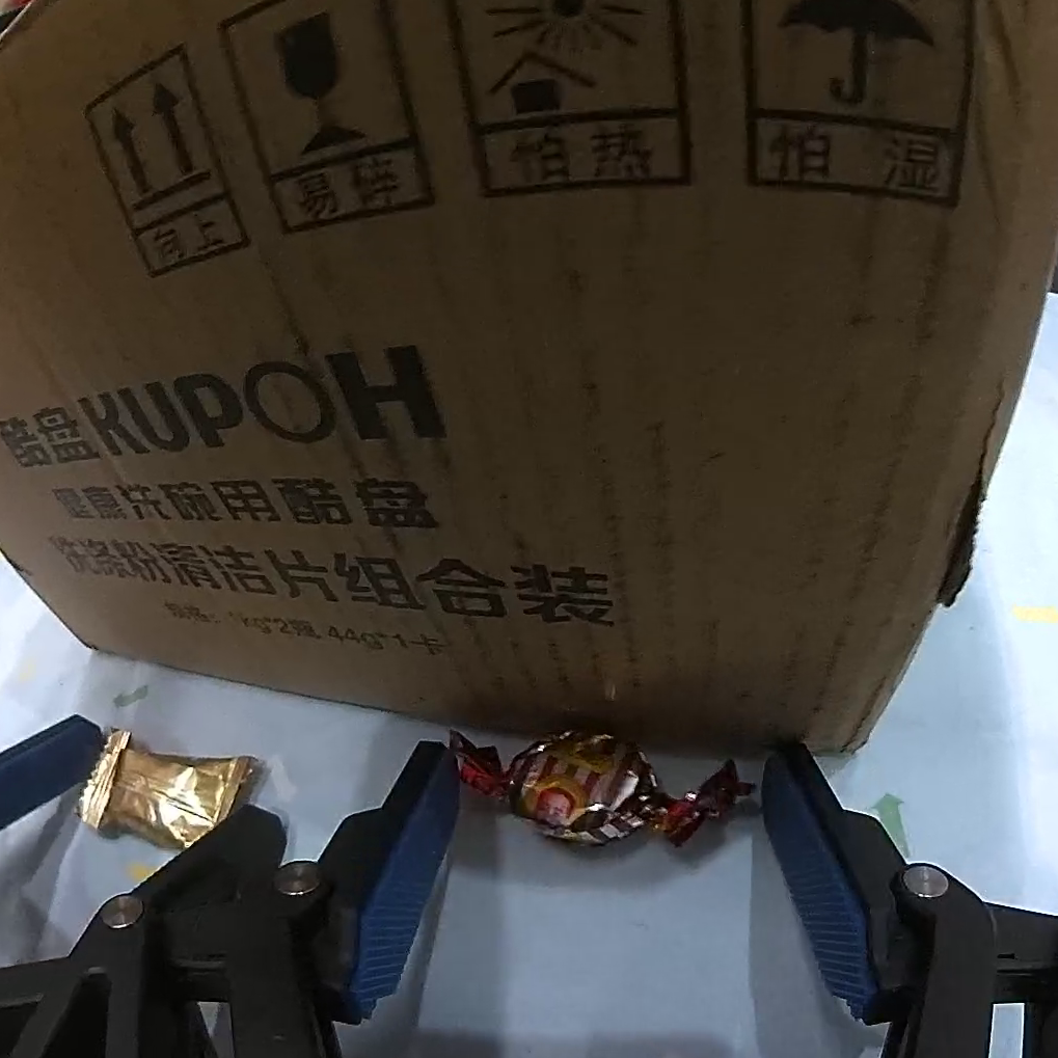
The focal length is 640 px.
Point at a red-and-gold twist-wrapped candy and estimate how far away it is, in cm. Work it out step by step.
Pixel: (587, 787)
Opposite edges: (593, 843), (604, 734)
Apparent size = √((604 - 593)² + (843 - 734)²) = 110 px
True size ≈ 2.0 cm
Distance = focal length × true size / apparent size = 640 × 2.0 / 110 = 11.6 cm
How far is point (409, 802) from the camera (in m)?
0.10
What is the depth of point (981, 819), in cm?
10.9
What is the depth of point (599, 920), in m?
0.11
